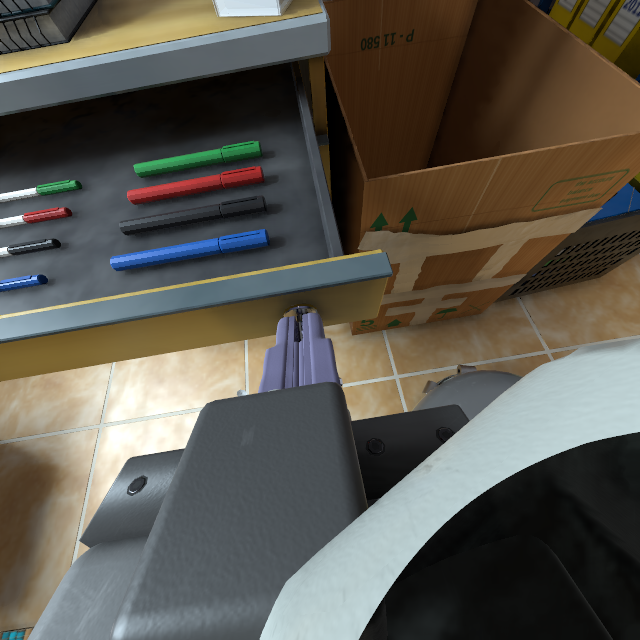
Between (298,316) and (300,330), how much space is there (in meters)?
0.017

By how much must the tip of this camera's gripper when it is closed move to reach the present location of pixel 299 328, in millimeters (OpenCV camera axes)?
(-1, -4, -11)

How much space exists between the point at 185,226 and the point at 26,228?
16.7 cm

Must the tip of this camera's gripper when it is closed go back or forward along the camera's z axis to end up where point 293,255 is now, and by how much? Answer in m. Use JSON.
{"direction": "forward", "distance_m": 0.052}

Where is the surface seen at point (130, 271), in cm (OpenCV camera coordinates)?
(-16.2, -4.1, 21.7)

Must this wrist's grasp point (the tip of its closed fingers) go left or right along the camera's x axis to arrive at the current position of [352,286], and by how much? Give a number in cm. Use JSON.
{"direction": "right", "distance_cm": 2.9}

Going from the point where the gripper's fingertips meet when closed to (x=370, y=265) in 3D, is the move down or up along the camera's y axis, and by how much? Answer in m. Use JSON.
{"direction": "up", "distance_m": 0.038}

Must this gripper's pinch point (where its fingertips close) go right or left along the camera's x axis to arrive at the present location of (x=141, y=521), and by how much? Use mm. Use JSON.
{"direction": "left", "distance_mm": 30}

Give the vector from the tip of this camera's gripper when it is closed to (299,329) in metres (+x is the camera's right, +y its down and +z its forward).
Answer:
(-0.001, -0.003, -0.011)

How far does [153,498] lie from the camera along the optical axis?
0.200ft

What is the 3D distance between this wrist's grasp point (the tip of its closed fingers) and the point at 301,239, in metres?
0.097

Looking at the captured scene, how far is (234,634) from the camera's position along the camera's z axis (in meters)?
0.027

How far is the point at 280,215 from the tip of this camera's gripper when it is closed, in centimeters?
12.8

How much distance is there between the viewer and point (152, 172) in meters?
0.261

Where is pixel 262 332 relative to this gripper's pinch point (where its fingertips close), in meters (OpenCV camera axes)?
(-0.032, 0.001, 0.029)

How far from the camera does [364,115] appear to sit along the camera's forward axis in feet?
2.410

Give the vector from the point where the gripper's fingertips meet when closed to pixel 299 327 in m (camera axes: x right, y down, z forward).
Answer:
(-0.001, -0.004, -0.010)

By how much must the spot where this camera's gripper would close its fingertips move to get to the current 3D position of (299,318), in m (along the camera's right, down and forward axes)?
(-0.002, -0.010, 0.002)

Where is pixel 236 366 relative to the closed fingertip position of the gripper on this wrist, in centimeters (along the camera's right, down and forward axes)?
(-23.5, 12.8, 59.1)

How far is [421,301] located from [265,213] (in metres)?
0.487
